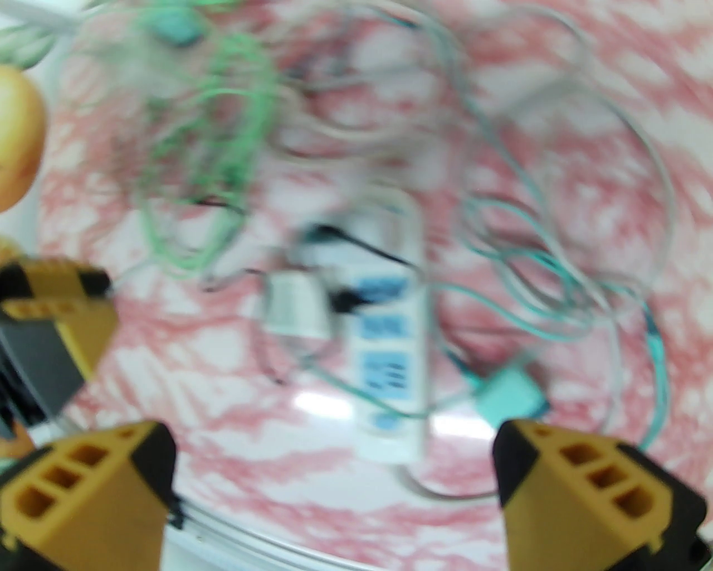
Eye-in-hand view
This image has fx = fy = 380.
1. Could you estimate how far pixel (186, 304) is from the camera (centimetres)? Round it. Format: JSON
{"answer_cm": 33}
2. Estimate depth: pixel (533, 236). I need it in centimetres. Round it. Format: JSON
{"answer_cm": 22}
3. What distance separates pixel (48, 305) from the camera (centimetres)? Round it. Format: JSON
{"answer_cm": 14}
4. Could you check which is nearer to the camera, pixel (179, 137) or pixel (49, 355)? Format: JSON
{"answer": "pixel (49, 355)"}
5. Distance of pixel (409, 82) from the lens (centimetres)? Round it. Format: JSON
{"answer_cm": 24}
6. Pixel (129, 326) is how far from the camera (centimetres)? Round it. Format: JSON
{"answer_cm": 37}
